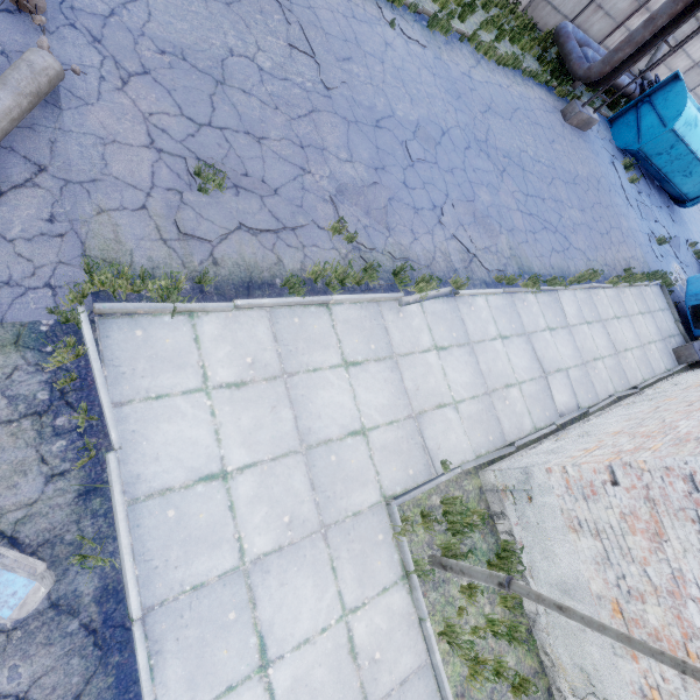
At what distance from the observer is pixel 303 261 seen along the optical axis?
5.80m

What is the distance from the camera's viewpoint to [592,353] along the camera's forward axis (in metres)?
9.74

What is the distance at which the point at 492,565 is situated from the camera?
567 centimetres

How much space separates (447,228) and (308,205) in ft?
11.2

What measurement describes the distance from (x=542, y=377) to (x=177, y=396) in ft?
24.1

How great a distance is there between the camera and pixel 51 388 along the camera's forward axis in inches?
145

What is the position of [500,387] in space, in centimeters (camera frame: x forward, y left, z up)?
(732, -296, -73)

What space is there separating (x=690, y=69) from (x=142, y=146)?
32.1 metres

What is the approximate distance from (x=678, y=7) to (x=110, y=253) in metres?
18.2

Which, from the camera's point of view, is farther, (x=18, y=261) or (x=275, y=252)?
(x=275, y=252)

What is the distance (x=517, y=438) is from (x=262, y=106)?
755 cm

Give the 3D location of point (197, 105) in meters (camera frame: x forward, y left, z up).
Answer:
(5.71, 2.33, 3.73)

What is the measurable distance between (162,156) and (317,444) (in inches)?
175

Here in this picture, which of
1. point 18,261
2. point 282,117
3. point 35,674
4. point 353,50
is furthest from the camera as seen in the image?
point 353,50

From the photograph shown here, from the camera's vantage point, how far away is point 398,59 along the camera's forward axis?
9.39 metres

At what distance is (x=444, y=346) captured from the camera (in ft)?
22.5

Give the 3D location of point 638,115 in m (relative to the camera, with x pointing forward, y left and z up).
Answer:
(16.67, -12.96, 10.50)

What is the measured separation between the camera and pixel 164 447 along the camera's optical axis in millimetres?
4028

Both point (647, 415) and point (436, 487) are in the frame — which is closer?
point (436, 487)

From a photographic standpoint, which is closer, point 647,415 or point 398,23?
point 647,415

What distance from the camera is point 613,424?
6.93 meters

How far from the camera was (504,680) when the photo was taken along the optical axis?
16.6 feet

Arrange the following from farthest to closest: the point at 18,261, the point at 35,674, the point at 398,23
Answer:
the point at 398,23
the point at 18,261
the point at 35,674
